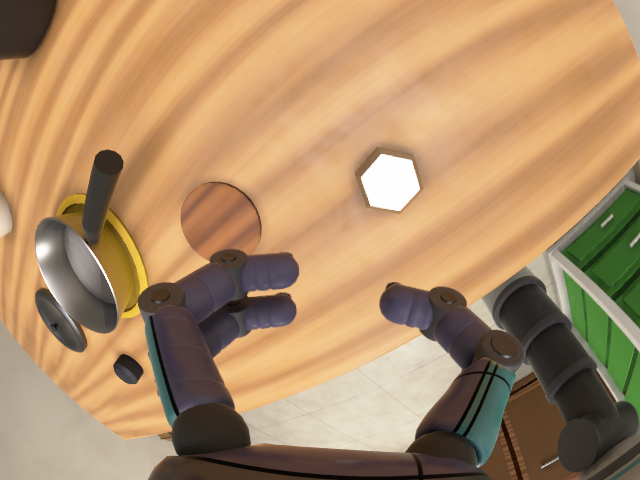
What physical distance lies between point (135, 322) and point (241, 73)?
12.60 inches

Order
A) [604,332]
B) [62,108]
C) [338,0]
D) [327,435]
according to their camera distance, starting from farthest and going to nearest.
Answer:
[327,435]
[604,332]
[62,108]
[338,0]

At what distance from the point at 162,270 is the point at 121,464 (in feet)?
9.068

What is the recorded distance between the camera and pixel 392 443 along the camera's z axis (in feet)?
6.366

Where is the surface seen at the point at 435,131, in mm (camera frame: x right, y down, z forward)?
(85, -80, 185)

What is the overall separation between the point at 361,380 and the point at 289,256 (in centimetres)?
171.5

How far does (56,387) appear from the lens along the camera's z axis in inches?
55.54

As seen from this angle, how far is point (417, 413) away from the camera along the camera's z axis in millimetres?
1700

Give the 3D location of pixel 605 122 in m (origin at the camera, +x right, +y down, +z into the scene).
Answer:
(0.276, -0.114, 0.152)

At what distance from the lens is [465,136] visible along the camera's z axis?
0.184 meters

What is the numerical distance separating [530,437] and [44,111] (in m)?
2.359

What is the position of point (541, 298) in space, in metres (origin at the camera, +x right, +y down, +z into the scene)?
(0.466, 0.123, 0.454)

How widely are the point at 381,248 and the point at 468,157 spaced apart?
4.05 inches

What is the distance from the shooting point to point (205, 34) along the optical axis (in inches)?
6.45

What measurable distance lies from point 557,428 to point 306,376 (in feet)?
6.327

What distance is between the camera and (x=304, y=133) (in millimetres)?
195

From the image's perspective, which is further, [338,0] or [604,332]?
[604,332]

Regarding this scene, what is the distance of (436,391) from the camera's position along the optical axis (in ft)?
5.161

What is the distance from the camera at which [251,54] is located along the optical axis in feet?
0.561

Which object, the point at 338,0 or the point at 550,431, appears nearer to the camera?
the point at 338,0

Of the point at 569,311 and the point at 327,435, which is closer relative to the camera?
the point at 569,311

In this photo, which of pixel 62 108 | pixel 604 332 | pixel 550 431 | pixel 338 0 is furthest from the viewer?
pixel 550 431

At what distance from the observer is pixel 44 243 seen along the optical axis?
222mm
